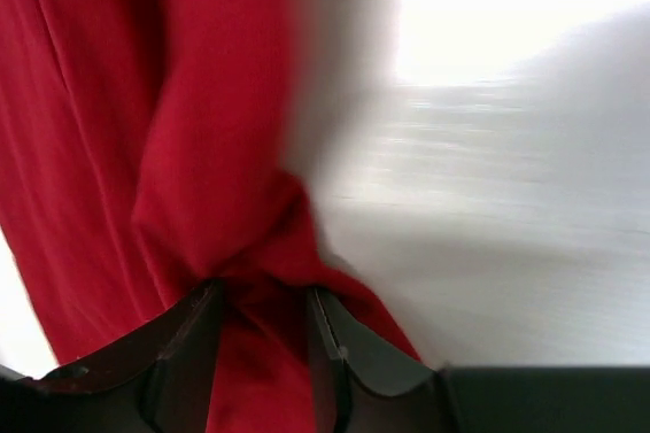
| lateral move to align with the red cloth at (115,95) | 5 cm left |
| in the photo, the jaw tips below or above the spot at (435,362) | above |
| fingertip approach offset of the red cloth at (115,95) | 5 cm |
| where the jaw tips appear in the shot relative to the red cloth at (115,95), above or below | below |
